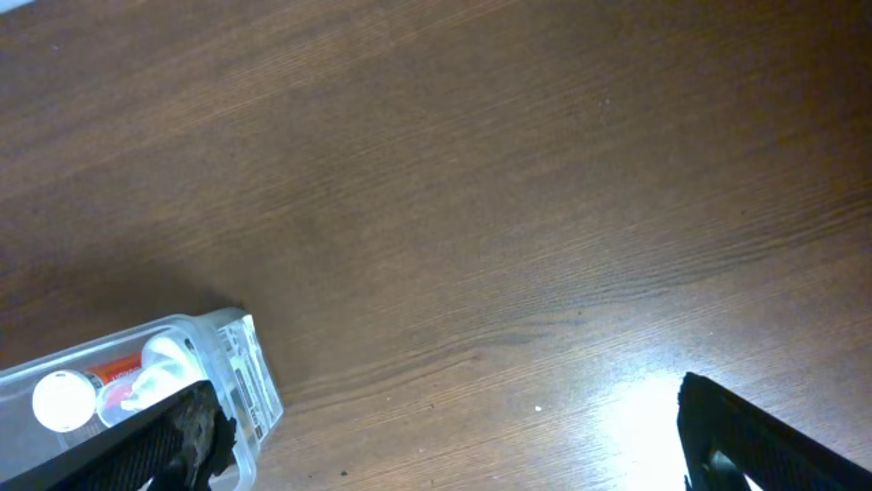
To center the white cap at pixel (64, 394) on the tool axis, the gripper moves 210 millimetres left and 111 millimetres down.
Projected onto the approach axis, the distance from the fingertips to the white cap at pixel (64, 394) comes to 118 millimetres.
